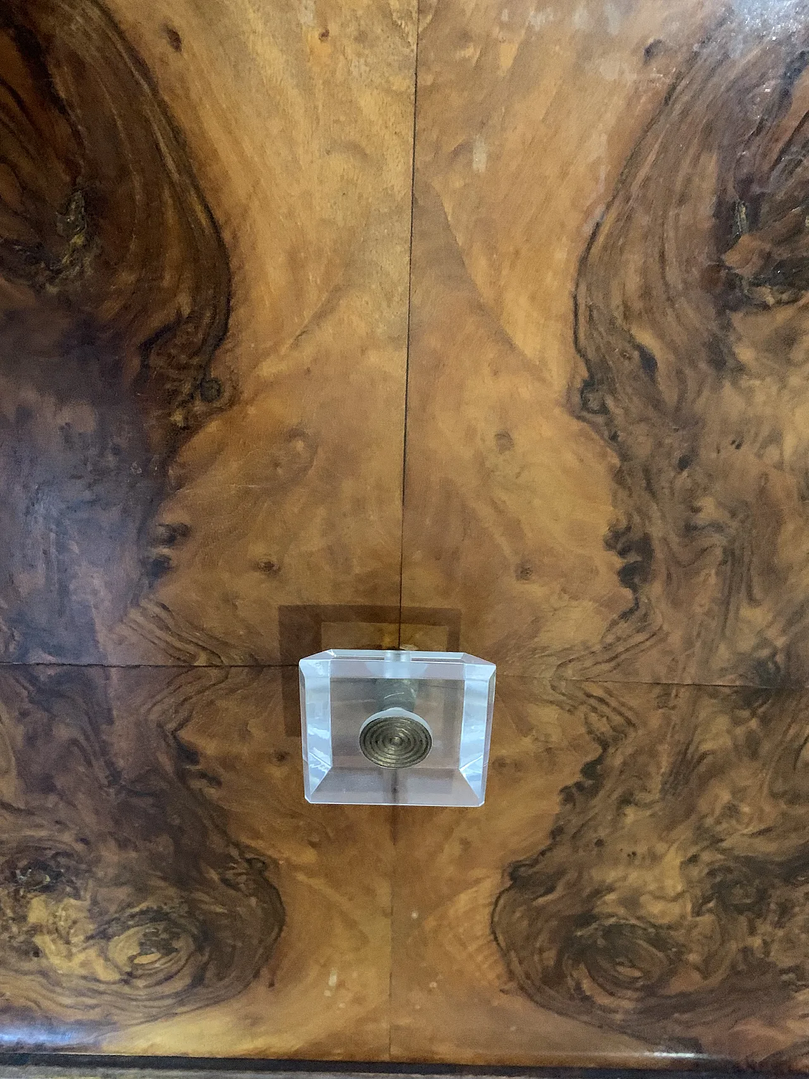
the transparent acrylic cube depth value = 8.3 in
Euclidean distance the transparent acrylic cube located at (395, 726) to the brass disc with concentric rings located at (395, 741) = 0.2 in
3D distance between pixel (723, 284) and pixel (284, 169) = 4.7 in
greater camera distance (pixel (284, 169), pixel (702, 765)) = pixel (702, 765)
depth reading for the brass disc with concentric rings = 8.4 in
